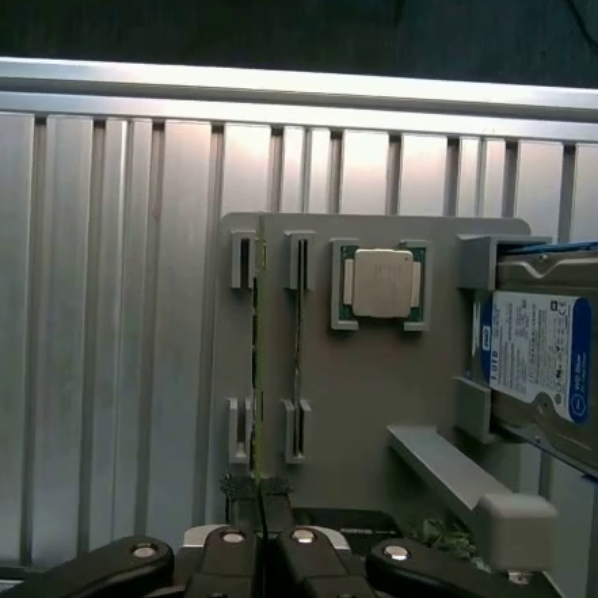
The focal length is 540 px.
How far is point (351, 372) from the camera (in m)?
0.355
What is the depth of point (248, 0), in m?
1.205
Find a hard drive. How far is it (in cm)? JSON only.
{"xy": [556, 355], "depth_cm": 26.0}
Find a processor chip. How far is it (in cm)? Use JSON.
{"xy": [383, 284], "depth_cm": 34.0}
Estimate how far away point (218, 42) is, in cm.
120.4
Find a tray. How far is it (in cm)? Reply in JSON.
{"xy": [366, 396], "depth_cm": 35.6}
